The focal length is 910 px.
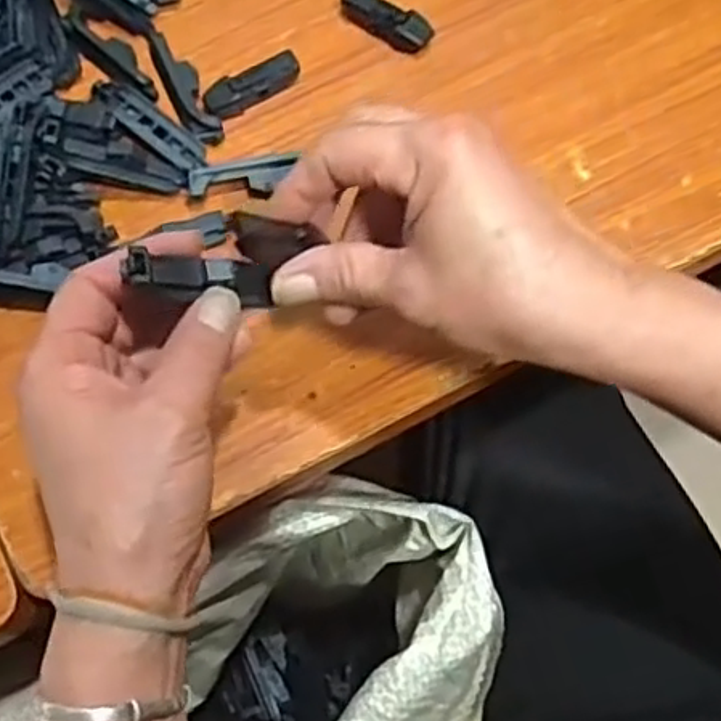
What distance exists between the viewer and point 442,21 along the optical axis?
0.502 metres

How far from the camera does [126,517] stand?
0.294 meters

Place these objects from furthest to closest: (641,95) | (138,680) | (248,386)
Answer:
(641,95) > (248,386) > (138,680)

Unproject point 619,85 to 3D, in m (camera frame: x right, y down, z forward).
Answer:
(0.134, -0.143, 0.490)

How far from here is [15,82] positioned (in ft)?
1.491

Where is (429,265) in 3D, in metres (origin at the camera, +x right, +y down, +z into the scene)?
(0.023, -0.032, 0.310)

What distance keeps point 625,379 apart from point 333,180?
12.3 cm

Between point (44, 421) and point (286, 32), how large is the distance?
28.9 centimetres

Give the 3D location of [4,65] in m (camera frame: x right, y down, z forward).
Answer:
(-0.179, -0.148, 0.456)

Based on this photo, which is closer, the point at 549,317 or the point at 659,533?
the point at 549,317

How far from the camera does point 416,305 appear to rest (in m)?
0.317

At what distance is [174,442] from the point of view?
30.4 centimetres

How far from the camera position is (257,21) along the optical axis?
50.9cm

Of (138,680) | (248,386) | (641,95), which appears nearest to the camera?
(138,680)

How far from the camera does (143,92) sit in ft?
1.576

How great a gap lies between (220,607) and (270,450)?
17.2 cm

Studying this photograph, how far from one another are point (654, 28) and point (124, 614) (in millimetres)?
407

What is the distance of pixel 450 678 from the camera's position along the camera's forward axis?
1.527 feet

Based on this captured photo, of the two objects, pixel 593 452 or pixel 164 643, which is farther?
pixel 593 452

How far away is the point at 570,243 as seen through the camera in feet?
1.010

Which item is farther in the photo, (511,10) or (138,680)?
(511,10)

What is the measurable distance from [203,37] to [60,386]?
27.0 cm

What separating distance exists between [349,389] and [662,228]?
0.174m
